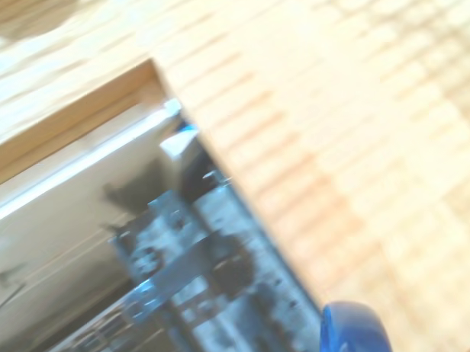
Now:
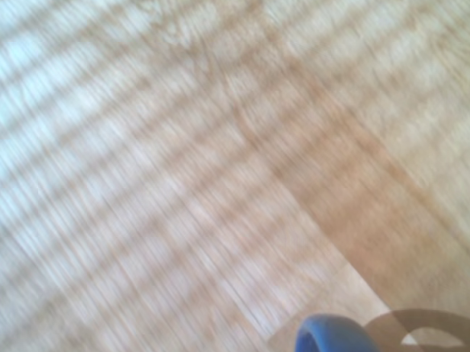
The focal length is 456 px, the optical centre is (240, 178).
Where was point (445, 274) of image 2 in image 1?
out of view
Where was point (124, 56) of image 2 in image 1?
[348, 17]
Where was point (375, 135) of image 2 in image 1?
out of view
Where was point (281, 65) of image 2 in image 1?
[444, 30]
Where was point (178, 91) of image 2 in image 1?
[381, 40]
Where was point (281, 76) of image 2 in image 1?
[444, 37]
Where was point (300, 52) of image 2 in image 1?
[456, 24]
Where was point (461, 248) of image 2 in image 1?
out of view
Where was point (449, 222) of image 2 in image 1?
out of view
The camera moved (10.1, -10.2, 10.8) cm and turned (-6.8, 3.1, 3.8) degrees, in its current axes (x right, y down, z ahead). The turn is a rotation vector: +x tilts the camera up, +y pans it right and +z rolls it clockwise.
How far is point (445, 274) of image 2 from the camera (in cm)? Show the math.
Same point in image 1: out of view, so can't triangulate
Estimated depth ≈ 21.2 cm
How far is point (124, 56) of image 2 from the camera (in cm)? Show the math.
Same point in image 1: (348, 17)
Lens distortion: small
With the camera's turn undone = (348, 17) rotated by (6.8, -3.1, -3.8) degrees = (314, -51)
Disparity in x = 314 - 124 = 190 px
Pixels from centre = 314 - 240 = 74 px
Depth = (focal length · move right - pixels from centre · move ahead) / disparity = (456 · 10.1 - 74 · 10.8) / 190 = (4605.6 - 799.2) / 190 = 3806.4 / 190 = 20.0 cm
